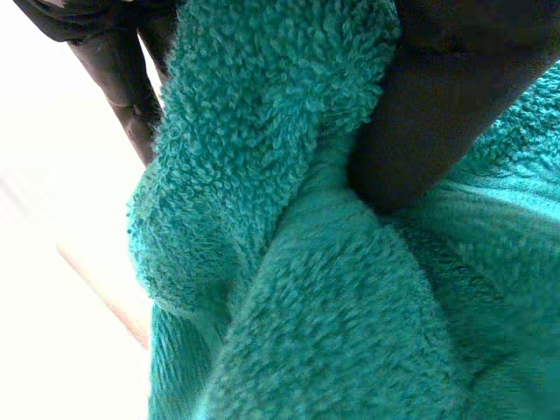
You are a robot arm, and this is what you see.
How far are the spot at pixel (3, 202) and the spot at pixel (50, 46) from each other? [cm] About 21.3 cm.
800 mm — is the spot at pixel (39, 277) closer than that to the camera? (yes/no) Yes.
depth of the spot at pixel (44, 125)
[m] About 0.441 m.
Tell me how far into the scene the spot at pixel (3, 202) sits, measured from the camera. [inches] About 16.6 in.
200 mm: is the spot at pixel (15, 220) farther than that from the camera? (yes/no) Yes.
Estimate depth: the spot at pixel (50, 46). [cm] About 45.0 cm.
